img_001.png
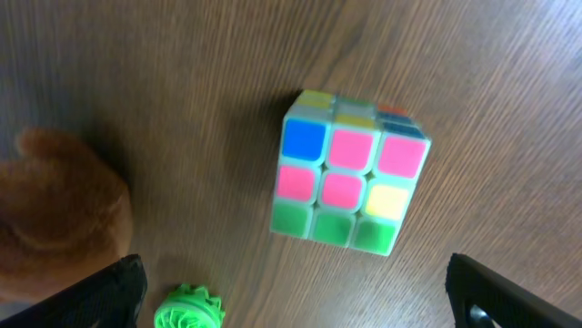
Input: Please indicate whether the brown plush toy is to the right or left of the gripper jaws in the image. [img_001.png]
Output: left
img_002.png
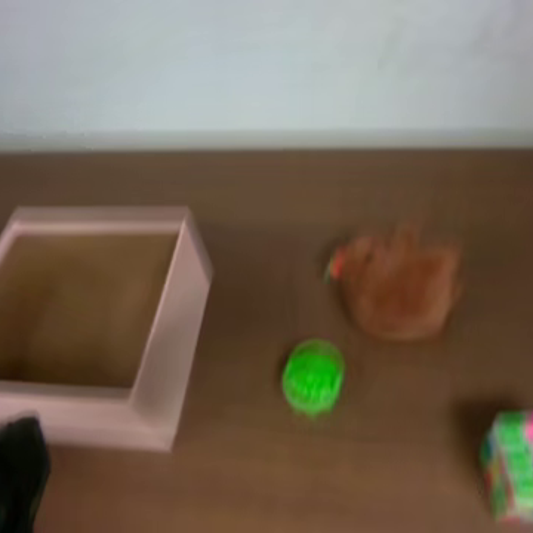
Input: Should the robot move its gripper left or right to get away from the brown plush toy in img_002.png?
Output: left
